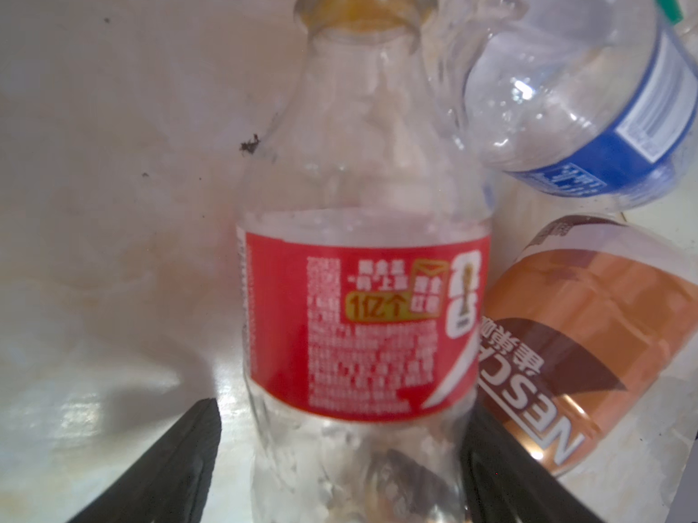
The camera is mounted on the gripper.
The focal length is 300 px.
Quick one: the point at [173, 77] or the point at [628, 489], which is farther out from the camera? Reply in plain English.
The point at [628, 489] is farther.
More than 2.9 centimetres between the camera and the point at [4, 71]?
Yes.
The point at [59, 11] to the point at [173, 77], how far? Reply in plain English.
Approximately 2.5 centimetres.
